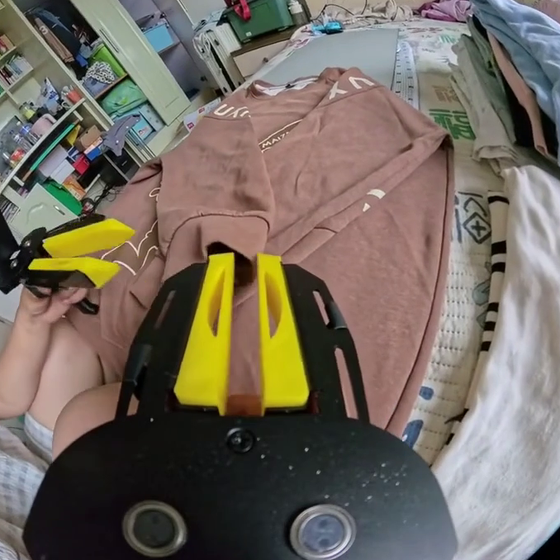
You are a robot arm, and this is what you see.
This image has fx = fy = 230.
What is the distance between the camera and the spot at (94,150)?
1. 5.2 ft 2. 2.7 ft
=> 1. 5.2 ft
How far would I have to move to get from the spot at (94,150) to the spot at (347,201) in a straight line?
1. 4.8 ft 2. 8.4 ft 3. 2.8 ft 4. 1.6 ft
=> 2. 8.4 ft
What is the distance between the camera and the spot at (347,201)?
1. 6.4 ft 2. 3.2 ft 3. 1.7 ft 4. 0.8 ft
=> 4. 0.8 ft
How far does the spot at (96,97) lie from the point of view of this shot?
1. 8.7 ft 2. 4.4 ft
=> 2. 4.4 ft
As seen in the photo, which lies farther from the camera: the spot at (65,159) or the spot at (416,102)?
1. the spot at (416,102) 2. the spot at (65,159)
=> 2. the spot at (65,159)
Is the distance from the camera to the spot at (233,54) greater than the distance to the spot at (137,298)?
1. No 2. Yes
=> 2. Yes
